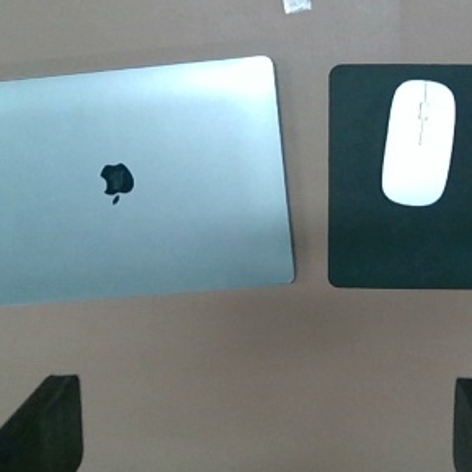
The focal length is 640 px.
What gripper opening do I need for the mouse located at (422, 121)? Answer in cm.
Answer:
5.8 cm
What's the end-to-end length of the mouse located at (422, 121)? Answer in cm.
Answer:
11.6 cm
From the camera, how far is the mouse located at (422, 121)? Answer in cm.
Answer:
57.3 cm
